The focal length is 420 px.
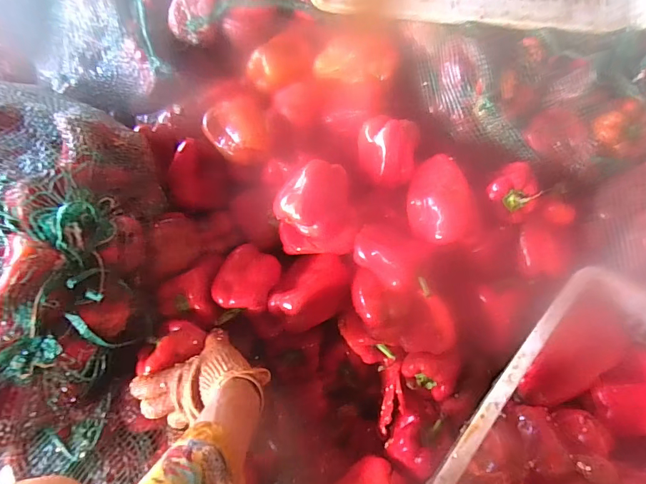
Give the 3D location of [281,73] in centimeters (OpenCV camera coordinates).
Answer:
(-7.0, -28.2, 69.5)

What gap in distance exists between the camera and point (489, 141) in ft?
2.014

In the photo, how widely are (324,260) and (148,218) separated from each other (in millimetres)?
243

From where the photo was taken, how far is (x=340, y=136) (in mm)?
617

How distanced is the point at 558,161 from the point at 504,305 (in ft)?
0.725

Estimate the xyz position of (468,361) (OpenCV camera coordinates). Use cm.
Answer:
(19.8, 16.3, 56.5)

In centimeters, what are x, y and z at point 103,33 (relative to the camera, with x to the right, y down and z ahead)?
(-40.6, -38.6, 77.1)

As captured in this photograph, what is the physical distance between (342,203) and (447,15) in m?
0.339

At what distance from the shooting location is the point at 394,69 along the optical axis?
0.628m

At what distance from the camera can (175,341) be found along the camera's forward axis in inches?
19.95

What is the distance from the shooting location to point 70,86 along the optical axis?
0.822 m

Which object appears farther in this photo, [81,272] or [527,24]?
[527,24]

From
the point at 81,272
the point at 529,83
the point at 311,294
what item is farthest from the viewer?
the point at 529,83

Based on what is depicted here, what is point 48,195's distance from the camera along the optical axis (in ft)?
1.528

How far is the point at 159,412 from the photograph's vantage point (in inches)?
18.70

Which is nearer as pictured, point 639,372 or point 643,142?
point 639,372

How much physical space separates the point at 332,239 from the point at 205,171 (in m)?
0.234

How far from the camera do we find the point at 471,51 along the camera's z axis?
0.591 metres

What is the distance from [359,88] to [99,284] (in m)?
0.444

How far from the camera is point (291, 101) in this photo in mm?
640

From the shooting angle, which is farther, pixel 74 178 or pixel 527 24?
pixel 527 24

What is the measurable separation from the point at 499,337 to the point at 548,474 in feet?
0.603

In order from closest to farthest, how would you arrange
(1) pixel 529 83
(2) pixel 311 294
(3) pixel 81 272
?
(3) pixel 81 272 → (2) pixel 311 294 → (1) pixel 529 83
